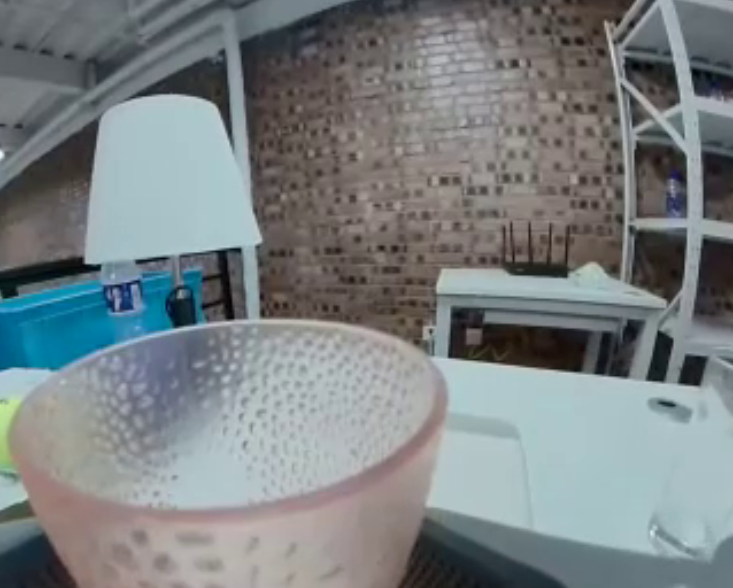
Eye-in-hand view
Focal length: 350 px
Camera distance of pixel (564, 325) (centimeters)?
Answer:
about 130.3 centimeters
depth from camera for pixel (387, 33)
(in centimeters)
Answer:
about 195.0 centimeters
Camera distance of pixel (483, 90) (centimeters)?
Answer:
about 189.6 centimeters
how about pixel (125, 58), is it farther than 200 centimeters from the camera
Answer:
yes
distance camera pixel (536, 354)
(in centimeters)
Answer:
about 202.3 centimeters
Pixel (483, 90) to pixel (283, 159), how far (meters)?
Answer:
about 1.276 meters
